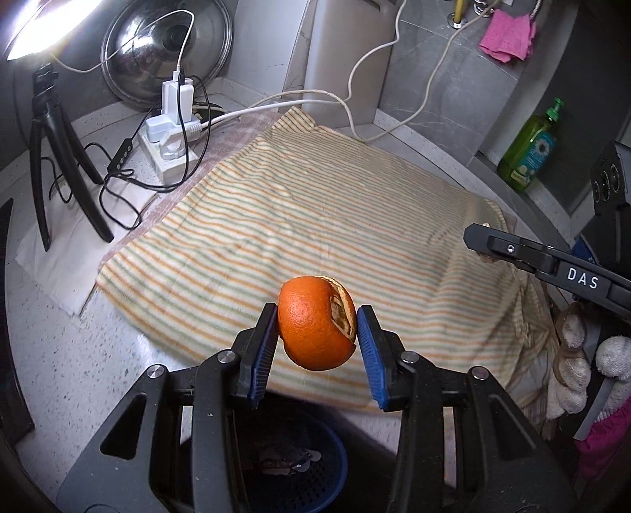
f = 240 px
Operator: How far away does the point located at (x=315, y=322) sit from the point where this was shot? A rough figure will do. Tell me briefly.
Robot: Maybe 10 centimetres.
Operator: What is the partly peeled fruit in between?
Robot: The partly peeled orange is between the two jaws of the black gripper.
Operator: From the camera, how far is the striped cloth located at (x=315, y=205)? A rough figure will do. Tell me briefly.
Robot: 29 centimetres, roughly.
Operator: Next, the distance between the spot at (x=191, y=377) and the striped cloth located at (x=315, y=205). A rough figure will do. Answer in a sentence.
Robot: They're about 25 centimetres apart.
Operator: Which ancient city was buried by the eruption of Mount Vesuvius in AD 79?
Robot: Pompeii was buried by the eruption of Mount Vesuvius in AD 79.
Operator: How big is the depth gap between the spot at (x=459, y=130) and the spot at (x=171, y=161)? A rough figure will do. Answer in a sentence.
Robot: The spot at (x=459, y=130) is 21 centimetres farther back.
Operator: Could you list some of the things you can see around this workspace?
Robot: Fruit, gripper, cloth, lamp, pot lid, cables, bottle, bin
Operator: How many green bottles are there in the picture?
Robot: There is one green bottle.
